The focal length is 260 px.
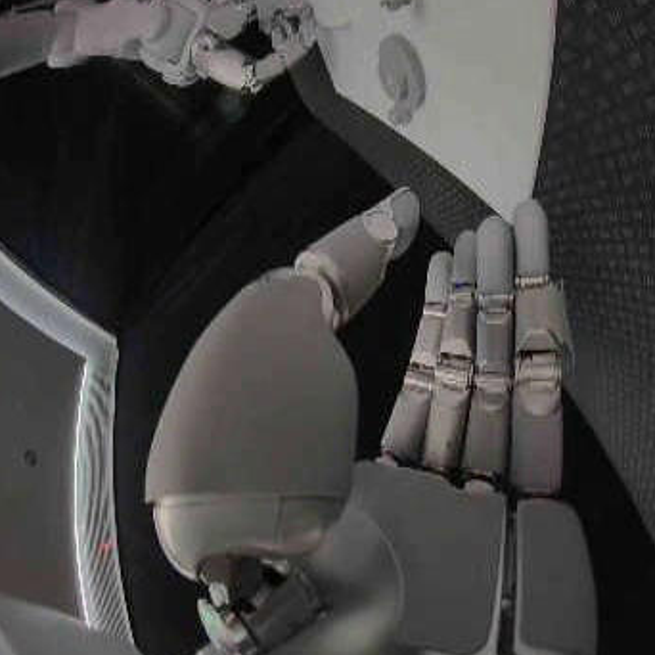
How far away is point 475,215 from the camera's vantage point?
0.234 m

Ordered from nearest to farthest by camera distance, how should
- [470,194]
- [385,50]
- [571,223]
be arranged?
[571,223], [385,50], [470,194]

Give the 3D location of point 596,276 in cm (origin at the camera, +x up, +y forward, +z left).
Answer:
(2.7, 11.1, -18.3)

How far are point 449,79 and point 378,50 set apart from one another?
100mm

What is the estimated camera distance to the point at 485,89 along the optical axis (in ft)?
0.393

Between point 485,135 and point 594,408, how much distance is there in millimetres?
244

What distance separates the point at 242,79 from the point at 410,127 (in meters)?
0.235

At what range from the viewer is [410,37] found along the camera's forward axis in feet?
0.482

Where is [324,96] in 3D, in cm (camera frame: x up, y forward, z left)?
(39.1, 46.1, 1.9)

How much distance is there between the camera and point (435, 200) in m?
0.308

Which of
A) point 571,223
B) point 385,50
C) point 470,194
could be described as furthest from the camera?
point 470,194

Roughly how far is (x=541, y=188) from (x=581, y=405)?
207 millimetres

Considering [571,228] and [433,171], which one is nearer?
[571,228]

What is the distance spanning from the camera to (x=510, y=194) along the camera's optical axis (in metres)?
0.159

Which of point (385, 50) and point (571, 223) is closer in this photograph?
point (571, 223)

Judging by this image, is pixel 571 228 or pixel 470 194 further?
pixel 470 194

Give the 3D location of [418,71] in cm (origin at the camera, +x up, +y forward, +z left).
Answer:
(17.3, 16.3, -7.0)

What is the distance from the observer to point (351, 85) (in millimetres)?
311

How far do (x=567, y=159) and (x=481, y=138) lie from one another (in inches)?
2.95

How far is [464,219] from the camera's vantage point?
0.264 metres

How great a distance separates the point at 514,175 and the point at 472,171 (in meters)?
0.053

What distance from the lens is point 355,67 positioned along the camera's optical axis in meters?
0.266

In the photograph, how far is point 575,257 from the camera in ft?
0.409
